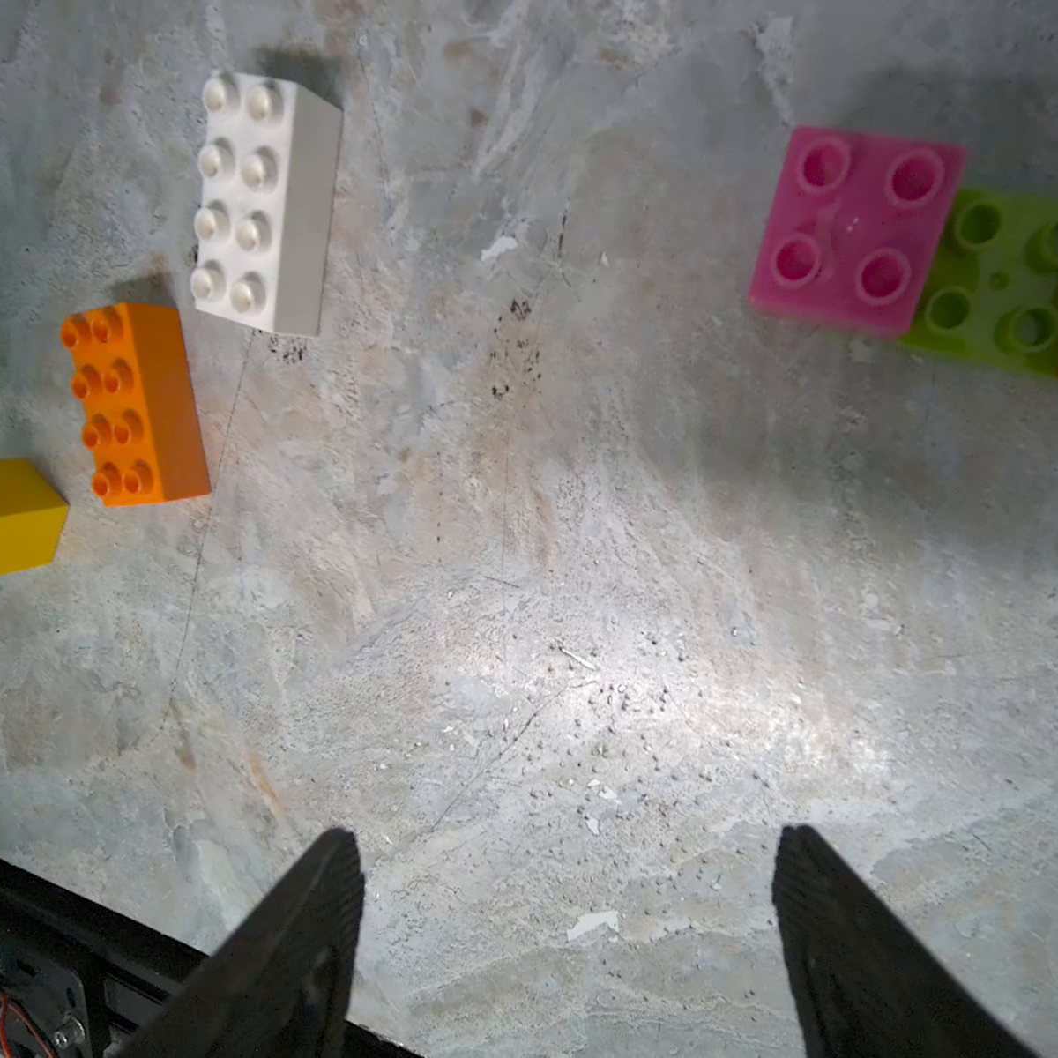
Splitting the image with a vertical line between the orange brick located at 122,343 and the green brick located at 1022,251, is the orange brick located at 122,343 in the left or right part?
left
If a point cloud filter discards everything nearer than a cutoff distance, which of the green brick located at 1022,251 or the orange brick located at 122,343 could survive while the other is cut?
the orange brick
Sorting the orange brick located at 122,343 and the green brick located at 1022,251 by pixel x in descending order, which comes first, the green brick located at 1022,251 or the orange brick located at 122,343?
the green brick
